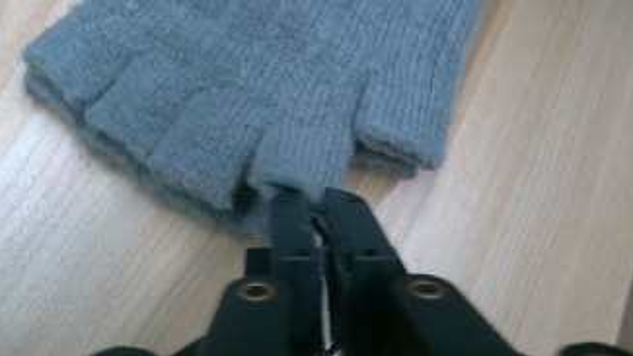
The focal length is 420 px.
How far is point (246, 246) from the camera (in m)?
0.119
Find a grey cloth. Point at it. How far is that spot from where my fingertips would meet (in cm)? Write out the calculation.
Where the fingertips would meet: pixel (305, 215), depth ≈ 10.8 cm
Grey cloth: pixel (230, 94), depth ≈ 11.5 cm
Forward = object depth - fingertip depth = 11.5 - 10.8 = 0.7 cm
Right of the fingertips ≈ -2.0 cm
Down from the fingertips ≈ -3.3 cm
Straight-line distance = √(forward² + right² + down²) = √(0.7² + (-2.0)² + (-3.3)²) = 3.9 cm
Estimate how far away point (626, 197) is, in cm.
16.1
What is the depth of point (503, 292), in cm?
14.2
